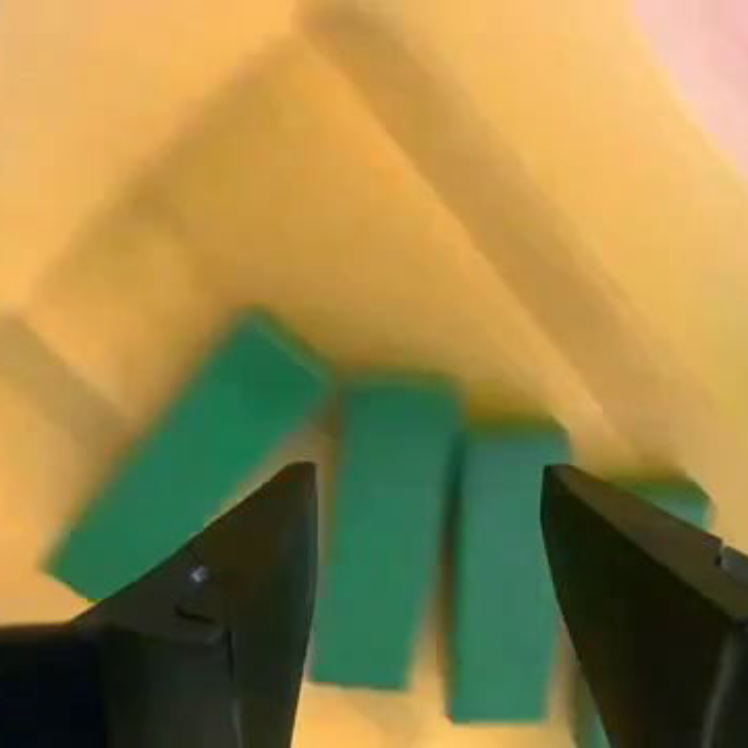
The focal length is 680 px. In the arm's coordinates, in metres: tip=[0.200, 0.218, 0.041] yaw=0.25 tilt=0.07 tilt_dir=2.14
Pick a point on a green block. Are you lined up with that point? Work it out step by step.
Green block: pixel (260, 385)
Where the gripper would land: (438, 411)
Error right in the image ~ -0.038 m
Error up in the image ~ 0.004 m
Image right, in the arm's axes = (cos(yaw), sin(yaw)) = (cos(0.25), sin(0.25)) = (0.969, 0.247)
Image up, in the arm's axes = (-sin(yaw), cos(yaw)) = (-0.247, 0.969)
Move = error right * image right + error up * image up = -0.038 * (0.969, 0.247) + 0.004 * (-0.247, 0.969) = (-0.038, -0.006) m
Target = tip + move = (0.200, 0.218) + (-0.038, -0.006) = (0.162, 0.212) m
Length of the move = sqrt((-0.038)**2 + (-0.006)**2) = 0.038 m
Lined up (within 0.02 m)? 0.038 >= 0.02, so no
